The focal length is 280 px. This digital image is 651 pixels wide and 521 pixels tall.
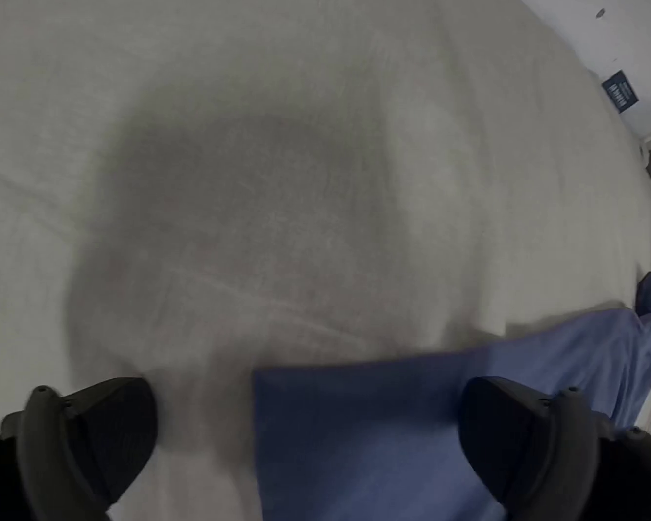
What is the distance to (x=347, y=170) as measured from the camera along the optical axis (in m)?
0.10

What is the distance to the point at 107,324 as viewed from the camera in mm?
69

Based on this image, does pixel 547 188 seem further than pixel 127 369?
Yes

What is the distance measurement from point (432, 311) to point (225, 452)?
90 mm

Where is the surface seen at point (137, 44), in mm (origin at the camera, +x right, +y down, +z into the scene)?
(-81, -94, 78)

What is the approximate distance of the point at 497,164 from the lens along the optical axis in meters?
0.13

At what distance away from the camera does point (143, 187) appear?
7.6 cm

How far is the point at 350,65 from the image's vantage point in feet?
0.35

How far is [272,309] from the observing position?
0.280 feet

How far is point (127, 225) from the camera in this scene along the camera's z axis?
7.4 cm

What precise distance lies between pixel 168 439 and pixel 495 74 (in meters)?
0.28

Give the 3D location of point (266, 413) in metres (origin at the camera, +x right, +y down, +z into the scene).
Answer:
(-0.018, 0.049, 0.080)

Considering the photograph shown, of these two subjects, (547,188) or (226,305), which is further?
(547,188)

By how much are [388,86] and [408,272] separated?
0.282 feet

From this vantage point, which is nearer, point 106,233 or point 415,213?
point 106,233

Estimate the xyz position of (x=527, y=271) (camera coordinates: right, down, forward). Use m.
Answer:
(0.111, 0.007, 0.129)

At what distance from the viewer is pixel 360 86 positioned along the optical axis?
0.11 m

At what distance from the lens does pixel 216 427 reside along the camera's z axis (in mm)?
75

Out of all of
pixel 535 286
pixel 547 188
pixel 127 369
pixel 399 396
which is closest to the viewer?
pixel 127 369

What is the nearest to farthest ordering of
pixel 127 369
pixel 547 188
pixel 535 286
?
pixel 127 369
pixel 535 286
pixel 547 188

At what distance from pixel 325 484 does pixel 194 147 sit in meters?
0.12

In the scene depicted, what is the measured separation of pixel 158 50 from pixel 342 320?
13.3cm

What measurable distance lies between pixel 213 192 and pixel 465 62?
18.2 cm
